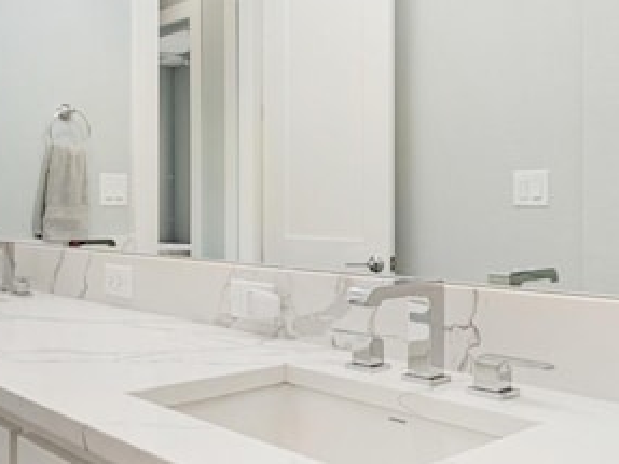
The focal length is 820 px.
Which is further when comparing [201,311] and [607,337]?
[201,311]

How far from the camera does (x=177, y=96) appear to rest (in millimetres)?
1786

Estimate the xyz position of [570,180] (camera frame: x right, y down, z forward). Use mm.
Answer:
(344, -71, 1173)

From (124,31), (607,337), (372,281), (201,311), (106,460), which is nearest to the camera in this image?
(106,460)

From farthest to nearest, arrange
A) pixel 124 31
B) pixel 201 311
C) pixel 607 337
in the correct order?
pixel 124 31 > pixel 201 311 > pixel 607 337

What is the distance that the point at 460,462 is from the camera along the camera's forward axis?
805 mm

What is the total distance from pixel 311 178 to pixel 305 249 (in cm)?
13

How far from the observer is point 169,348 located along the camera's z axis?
134 centimetres

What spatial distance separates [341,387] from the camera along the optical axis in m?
1.17

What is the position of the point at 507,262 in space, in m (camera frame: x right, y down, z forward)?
(0.27, 0.04, 1.22)

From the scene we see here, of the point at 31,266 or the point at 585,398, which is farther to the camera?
the point at 31,266

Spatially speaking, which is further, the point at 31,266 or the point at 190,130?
the point at 31,266

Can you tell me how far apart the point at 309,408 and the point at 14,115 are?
1.46 meters

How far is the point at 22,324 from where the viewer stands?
1.54 metres

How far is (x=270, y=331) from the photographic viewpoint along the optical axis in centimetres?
148

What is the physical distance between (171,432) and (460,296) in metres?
0.53

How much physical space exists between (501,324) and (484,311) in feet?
0.10

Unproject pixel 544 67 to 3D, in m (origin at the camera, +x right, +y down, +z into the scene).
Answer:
(0.32, -0.23, 1.20)

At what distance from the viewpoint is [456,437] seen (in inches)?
41.1

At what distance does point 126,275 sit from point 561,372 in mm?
1014

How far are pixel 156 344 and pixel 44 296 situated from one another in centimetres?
77

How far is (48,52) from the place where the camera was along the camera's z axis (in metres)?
2.18

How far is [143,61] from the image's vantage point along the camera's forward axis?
1.89 meters
